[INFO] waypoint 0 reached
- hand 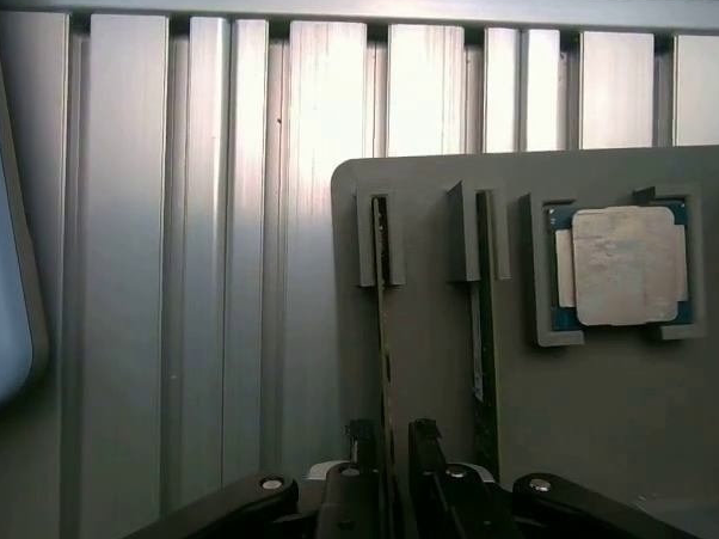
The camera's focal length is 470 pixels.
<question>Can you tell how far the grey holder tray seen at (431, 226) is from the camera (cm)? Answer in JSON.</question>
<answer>{"result_cm": 18.3}</answer>
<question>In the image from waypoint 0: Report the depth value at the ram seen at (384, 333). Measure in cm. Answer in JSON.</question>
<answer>{"result_cm": 16.7}</answer>
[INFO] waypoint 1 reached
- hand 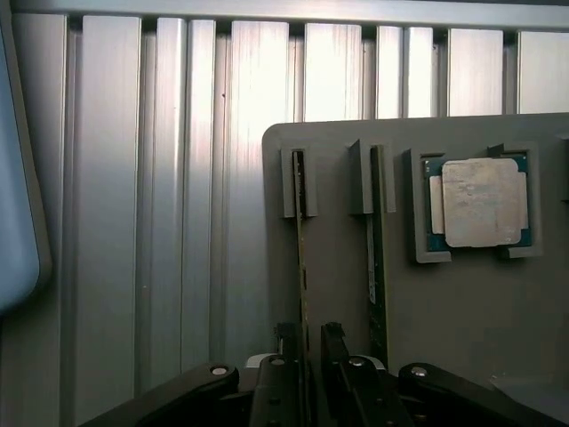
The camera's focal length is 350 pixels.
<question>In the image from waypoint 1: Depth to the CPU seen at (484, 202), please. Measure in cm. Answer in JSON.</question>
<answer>{"result_cm": 17.0}</answer>
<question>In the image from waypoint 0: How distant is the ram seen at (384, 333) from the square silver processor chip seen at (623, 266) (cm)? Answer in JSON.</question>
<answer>{"result_cm": 9.1}</answer>
